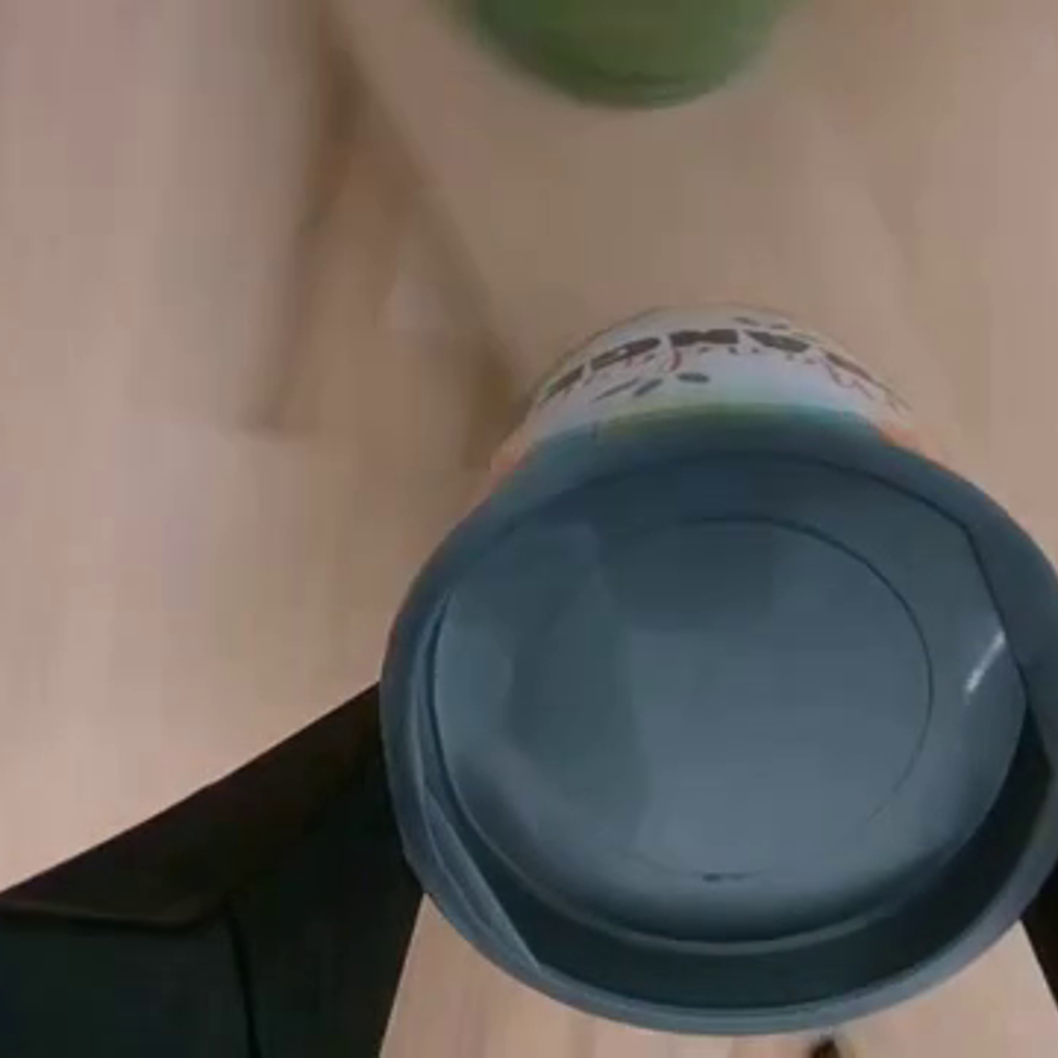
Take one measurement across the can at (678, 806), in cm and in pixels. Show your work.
Physical size: about 5.8 cm
Edges: (551, 995), (916, 457)
Size in the image = sqrt((916 - 551)^2 + (995 - 457)^2) = 650 px
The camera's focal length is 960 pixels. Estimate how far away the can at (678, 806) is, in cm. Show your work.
Depth = focal length * physical size / size in the image = 960 * 5.8 / 650 = 8.6 cm
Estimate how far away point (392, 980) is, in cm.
8.8
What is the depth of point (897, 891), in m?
0.091
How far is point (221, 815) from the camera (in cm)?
6.9
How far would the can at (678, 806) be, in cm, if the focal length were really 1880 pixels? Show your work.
Depth = focal length * physical size / size in the image = 1880 * 5.8 / 650 = 16.8 cm
